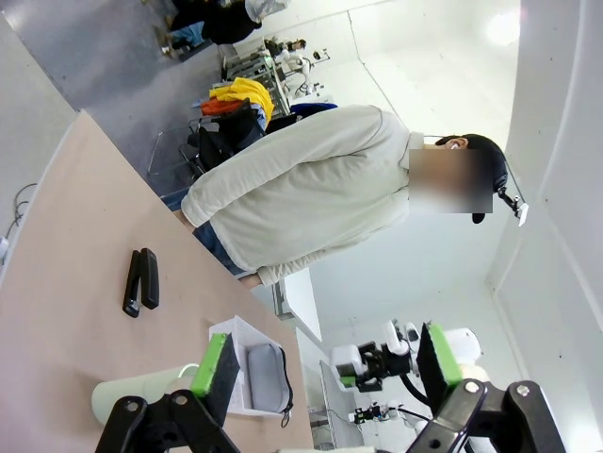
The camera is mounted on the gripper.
**In terms of distance from the camera, does the stapler seen at <142, 281> exceed the surface at <448, 219>?
Options: No | Yes**
No

**Are the camera and the pouch seen at <266, 378> separated by more than 1 m?
Options: Yes | No**
No

**Which one is closer to the lens, the surface at <27, 365> or the surface at <412, 74>, in this image?
Options: the surface at <412, 74> | the surface at <27, 365>**
the surface at <27, 365>

**please estimate depth for the surface at <294, 55>
Options: 3.58 m | 2.40 m**
3.58 m

